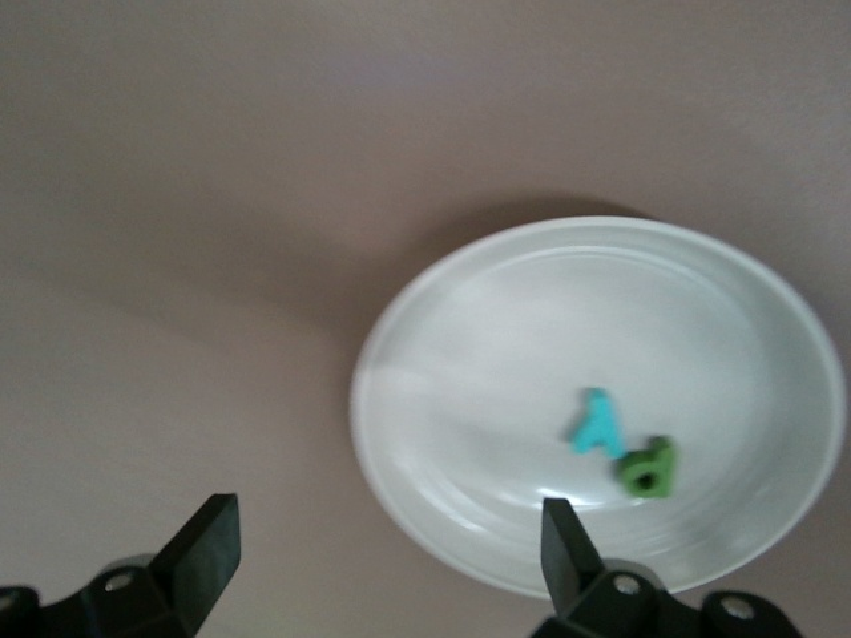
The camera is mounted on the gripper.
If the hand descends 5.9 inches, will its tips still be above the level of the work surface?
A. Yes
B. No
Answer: B
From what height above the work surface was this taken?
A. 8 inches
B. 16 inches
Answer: A
